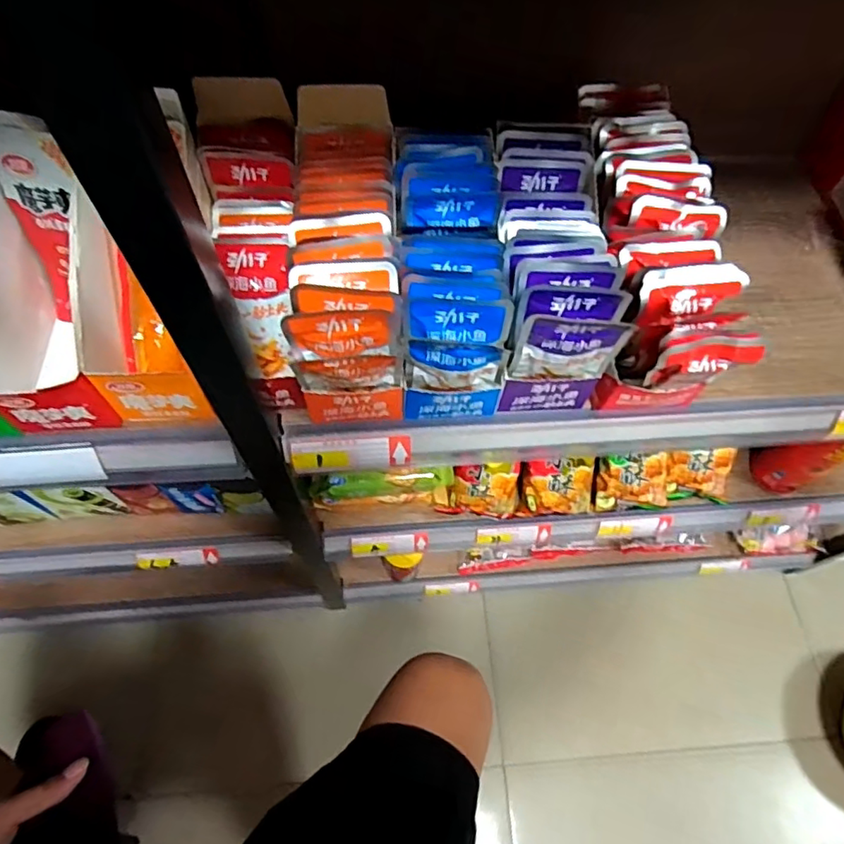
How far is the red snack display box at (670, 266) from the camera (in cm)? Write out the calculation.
Edges: (656, 85), (672, 408)
Actual span ≈ 25.3 cm
Apparent span = √((672 - 656)² + (408 - 85)²) = 323 px
Focal length ≈ 560 px
Distance from the camera = focal length × actual span / apparent span = 560 × 25.3 / 323 = 43.9 cm
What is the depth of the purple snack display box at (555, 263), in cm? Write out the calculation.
Edges: (561, 149), (561, 409)
Actual span ≈ 19.9 cm
Apparent span = 409 - 149 = 260 px
Distance from the camera = focal length × actual span / apparent span = 560 × 19.9 / 260 = 42.9 cm
